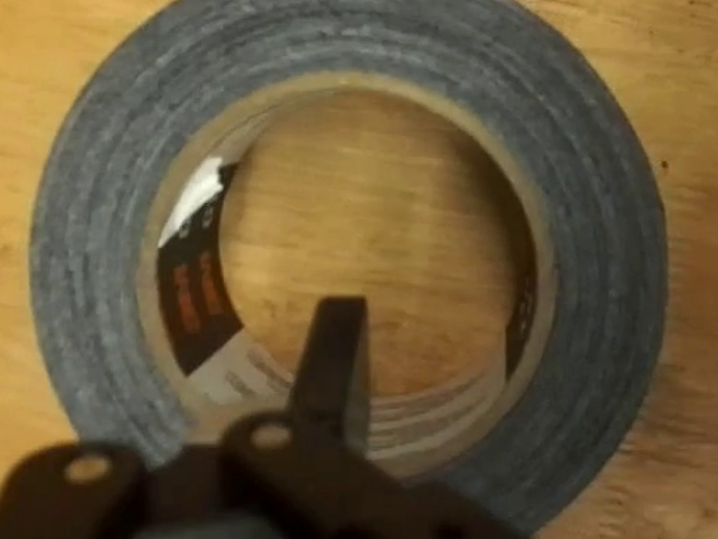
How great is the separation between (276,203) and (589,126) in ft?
0.291

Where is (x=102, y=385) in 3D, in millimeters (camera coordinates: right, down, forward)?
(-51, 23, 217)

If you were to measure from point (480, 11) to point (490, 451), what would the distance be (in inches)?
3.44

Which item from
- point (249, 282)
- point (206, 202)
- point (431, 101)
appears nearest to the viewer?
point (431, 101)

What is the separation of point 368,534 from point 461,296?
0.530 ft

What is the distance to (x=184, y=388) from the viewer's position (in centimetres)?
21.6

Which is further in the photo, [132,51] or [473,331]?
[473,331]

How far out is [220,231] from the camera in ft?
0.845

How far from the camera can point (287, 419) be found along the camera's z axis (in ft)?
0.391

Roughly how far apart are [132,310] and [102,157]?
3.1 cm

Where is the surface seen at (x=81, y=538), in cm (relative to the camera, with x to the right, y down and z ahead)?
(-2.6, 2.5, 10.1)

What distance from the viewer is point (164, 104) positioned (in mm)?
204

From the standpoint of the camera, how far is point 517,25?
0.192 m

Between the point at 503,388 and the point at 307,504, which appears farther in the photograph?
the point at 503,388

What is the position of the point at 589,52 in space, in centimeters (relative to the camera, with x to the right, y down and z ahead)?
(5.5, -5.1, 23.7)

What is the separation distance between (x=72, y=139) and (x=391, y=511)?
0.135m

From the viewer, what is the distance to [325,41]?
0.648 ft

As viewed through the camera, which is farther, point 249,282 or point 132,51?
point 249,282

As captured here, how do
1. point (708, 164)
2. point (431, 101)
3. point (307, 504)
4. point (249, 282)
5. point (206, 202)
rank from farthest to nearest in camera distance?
point (249, 282) → point (708, 164) → point (206, 202) → point (431, 101) → point (307, 504)

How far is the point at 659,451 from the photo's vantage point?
0.828ft

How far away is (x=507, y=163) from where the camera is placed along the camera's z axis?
20.0 centimetres

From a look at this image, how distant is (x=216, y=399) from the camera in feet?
0.732

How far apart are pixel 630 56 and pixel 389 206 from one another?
6.8cm
